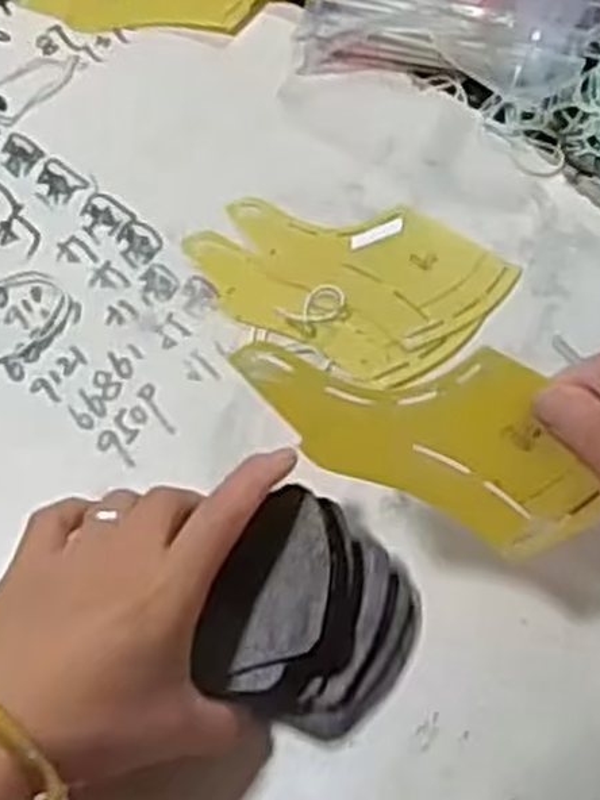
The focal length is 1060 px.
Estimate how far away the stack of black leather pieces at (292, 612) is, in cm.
44.8
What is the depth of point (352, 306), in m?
0.54
